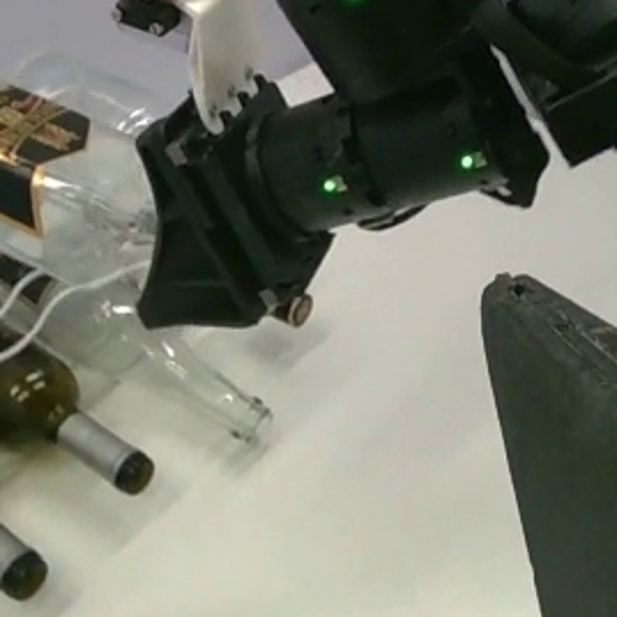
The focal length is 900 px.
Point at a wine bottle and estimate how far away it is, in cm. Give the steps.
Position in the image: (95, 328)
Opposite edges: (98, 370), (130, 301)
Apparent size = sqrt((130 - 98)^2 + (370 - 301)^2) = 76 px
True size ≈ 6.1 cm
Depth = focal length * true size / apparent size = 900 * 6.1 / 76 = 72.2 cm
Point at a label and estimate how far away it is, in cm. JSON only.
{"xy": [19, 132], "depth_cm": 44.6}
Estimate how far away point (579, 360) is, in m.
0.105
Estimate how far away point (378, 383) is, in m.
0.712
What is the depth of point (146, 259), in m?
0.452
